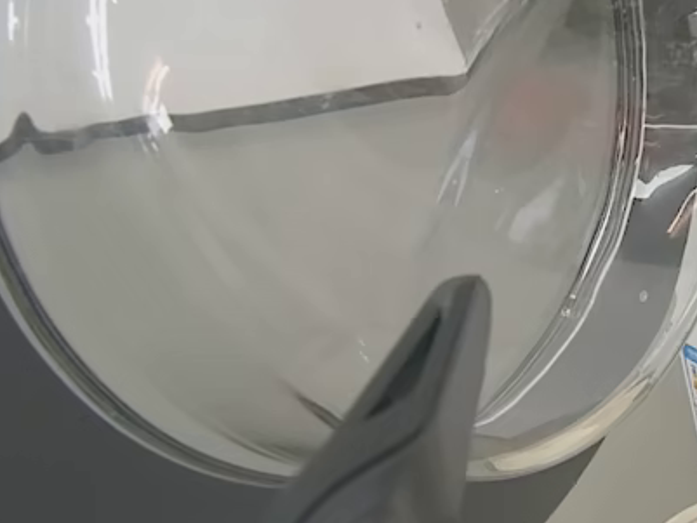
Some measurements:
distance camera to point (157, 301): 10.4 in
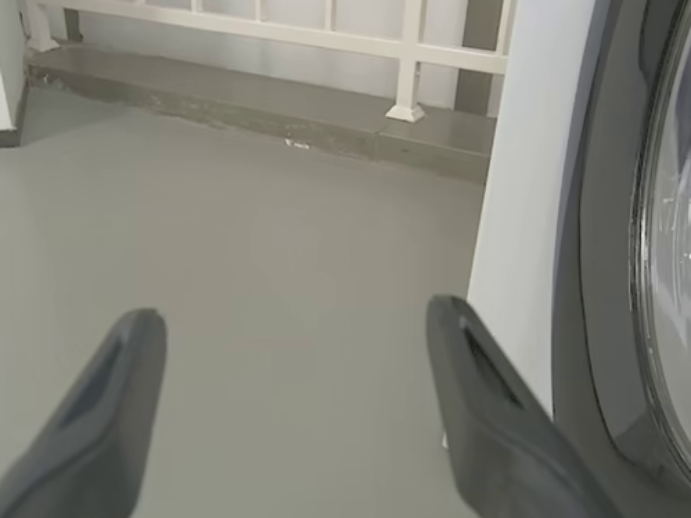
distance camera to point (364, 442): 28.1 in
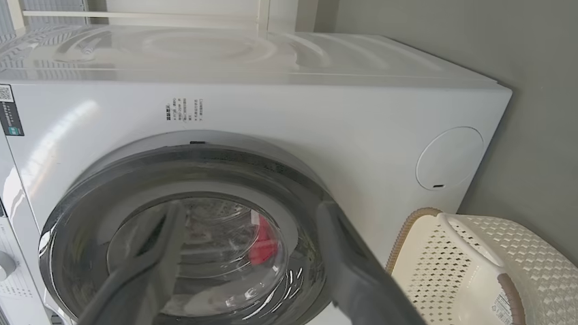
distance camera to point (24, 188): 15.8 in
